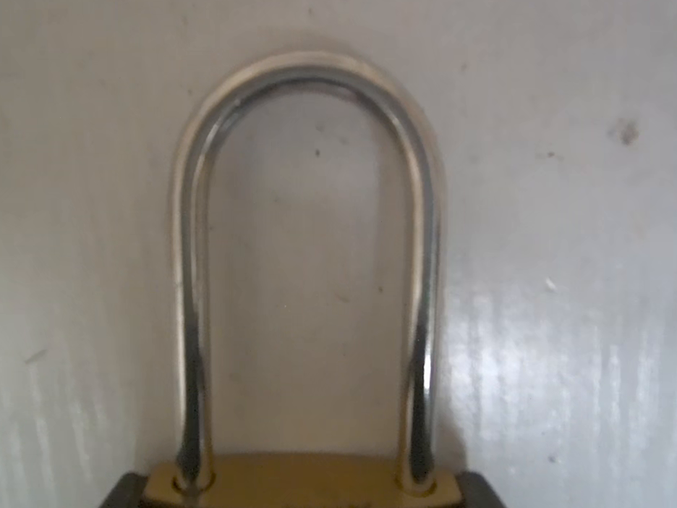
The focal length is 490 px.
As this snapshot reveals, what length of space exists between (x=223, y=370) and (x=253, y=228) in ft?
0.087

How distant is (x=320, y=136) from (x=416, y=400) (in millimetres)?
49

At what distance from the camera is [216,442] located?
9.5cm

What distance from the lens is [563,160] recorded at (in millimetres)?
86

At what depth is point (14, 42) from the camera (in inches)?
2.95

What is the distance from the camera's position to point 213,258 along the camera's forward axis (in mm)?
87

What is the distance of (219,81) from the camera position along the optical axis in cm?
7.9

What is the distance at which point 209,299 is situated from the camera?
0.089 m

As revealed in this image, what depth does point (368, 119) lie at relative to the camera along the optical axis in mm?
82

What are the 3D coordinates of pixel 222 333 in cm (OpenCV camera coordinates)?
(-2.2, 1.4, 9.0)

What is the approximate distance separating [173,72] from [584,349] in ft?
0.288

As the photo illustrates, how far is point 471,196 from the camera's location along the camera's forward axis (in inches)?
3.42

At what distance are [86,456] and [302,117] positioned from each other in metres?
0.075

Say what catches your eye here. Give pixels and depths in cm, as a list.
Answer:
- white table [662,19]: 8.0 cm

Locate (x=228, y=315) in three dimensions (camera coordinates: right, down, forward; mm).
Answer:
(-21, 11, 89)
